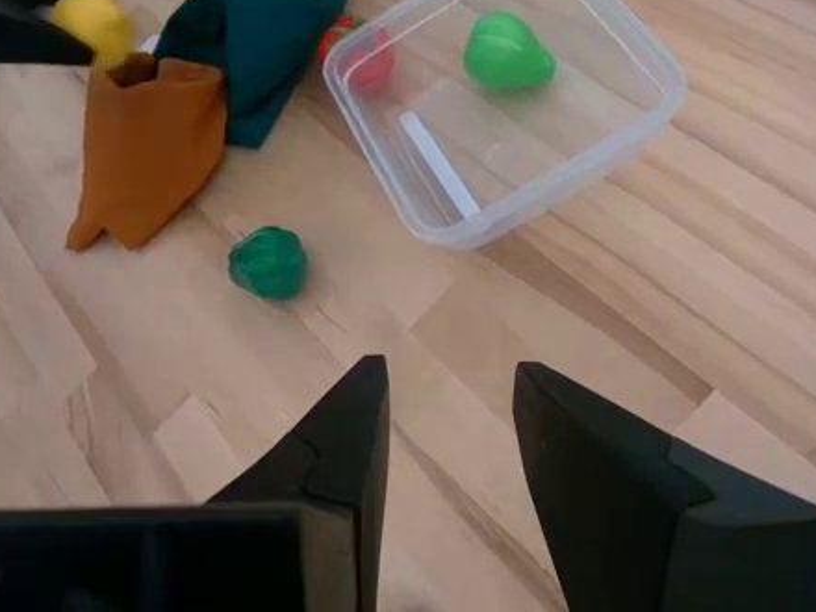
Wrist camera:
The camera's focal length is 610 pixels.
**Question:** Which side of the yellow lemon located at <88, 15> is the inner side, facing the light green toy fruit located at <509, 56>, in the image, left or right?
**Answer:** right

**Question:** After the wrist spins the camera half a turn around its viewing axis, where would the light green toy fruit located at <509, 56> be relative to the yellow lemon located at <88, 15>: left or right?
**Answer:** left

